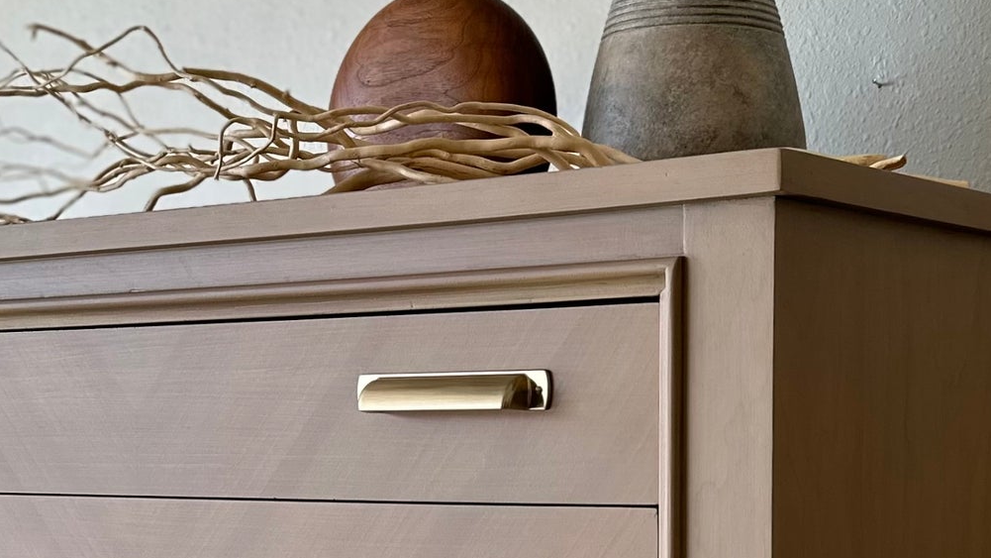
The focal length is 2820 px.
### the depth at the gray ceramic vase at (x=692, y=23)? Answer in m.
That's 1.606 metres.

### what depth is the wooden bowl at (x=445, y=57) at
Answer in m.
The wooden bowl at (x=445, y=57) sits about 1.669 metres away.

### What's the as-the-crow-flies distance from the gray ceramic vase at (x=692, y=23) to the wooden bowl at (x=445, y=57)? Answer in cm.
I get 15.6 centimetres.

